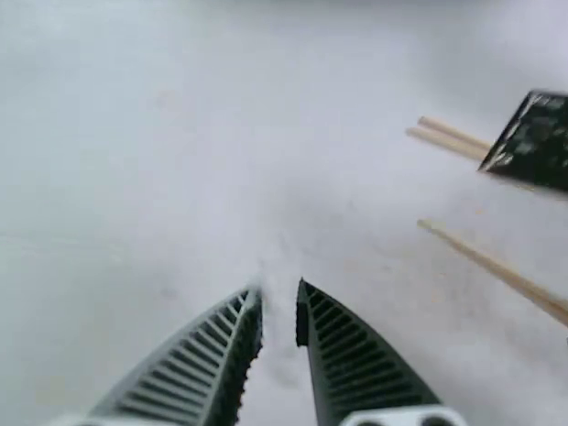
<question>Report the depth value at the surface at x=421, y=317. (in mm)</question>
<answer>approximately 270 millimeters</answer>
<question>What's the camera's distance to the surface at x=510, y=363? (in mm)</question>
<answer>approximately 252 millimeters</answer>
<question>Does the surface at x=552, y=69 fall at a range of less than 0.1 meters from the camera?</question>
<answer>no</answer>
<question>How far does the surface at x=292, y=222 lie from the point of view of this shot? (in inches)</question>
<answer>approximately 12.4 inches</answer>
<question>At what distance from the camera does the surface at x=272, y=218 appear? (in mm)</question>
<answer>approximately 318 millimeters</answer>
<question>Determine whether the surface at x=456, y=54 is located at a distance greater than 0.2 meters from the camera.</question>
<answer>yes</answer>
